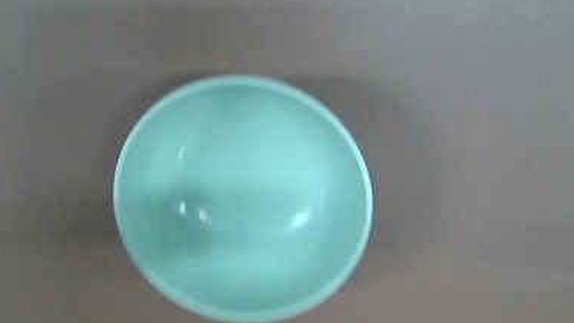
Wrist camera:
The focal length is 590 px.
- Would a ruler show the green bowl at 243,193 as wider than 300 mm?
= No.
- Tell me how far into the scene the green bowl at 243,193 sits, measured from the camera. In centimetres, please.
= 34.9
